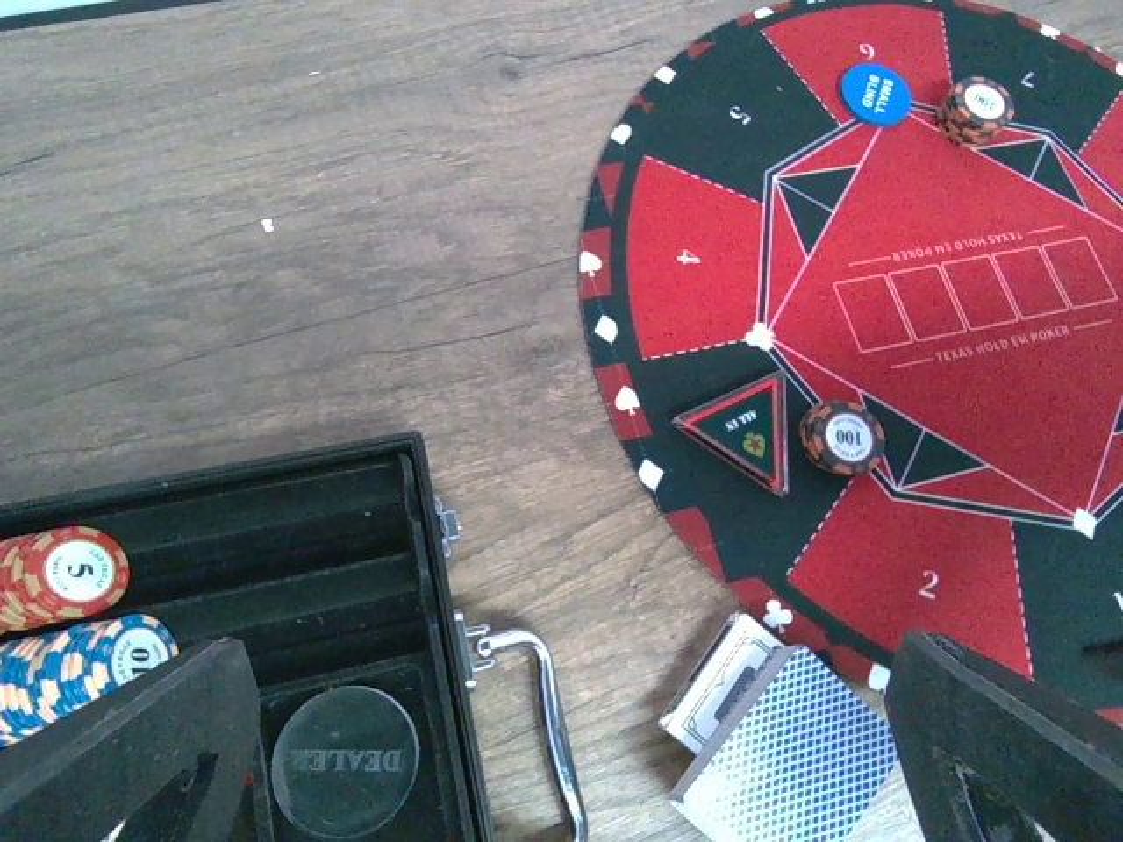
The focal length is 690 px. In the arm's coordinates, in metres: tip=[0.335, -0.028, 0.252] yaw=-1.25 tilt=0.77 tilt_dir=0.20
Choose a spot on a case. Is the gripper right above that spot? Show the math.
Case: pixel (351, 527)
Spot straight below the gripper: (518, 667)
Offset right in the picture ≈ -0.081 m
Offset up in the picture ≈ 0.065 m
Picture right, in the arm's axes = (cos(yaw), sin(yaw)) = (cos(-1.25), sin(-1.25)) = (0.315, -0.949)
Picture up, in the arm's axes = (-sin(yaw), cos(yaw)) = (0.949, 0.315)
Move = offset right * picture right + offset up * picture up = -0.081 * (0.315, -0.949) + 0.065 * (0.949, 0.315) = (0.036, 0.097) m
New position = tip + move = (0.335, -0.028) + (0.036, 0.097) = (0.371, 0.069) m
Length of the move = sqrt(0.036^2 + 0.097^2) = 0.103 m
Lined up (within 0.02 m)? 0.103 >= 0.02, so no
